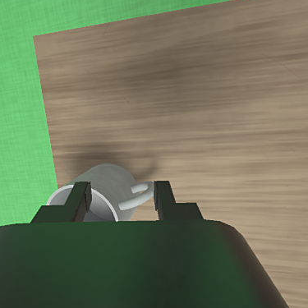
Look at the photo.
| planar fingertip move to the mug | left: 16 mm, down: 36 mm |
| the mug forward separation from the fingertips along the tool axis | 60 mm |
